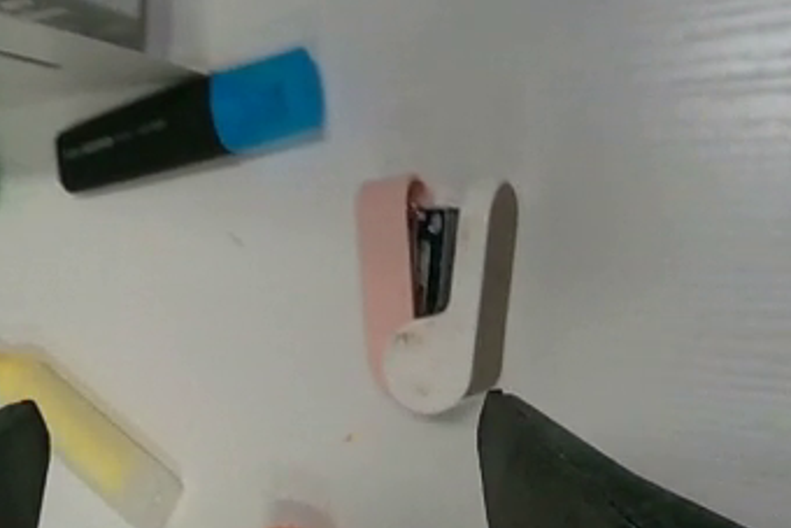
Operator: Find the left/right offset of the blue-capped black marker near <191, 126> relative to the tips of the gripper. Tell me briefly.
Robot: 2.7 cm to the left.
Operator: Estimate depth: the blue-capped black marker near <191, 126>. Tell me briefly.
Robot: 29.6 cm, roughly.
